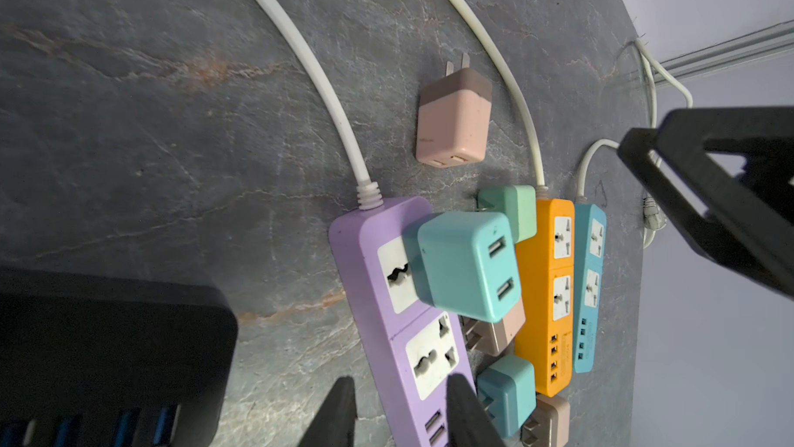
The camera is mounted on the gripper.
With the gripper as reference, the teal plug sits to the right.
